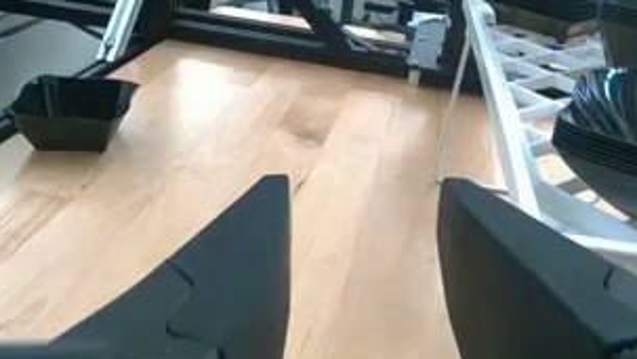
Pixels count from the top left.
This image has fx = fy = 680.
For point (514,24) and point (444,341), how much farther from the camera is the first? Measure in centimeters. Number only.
6.2

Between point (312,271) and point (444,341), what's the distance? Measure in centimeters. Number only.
8.8

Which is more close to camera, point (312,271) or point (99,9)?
point (312,271)

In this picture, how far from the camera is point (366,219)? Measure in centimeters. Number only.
47.9

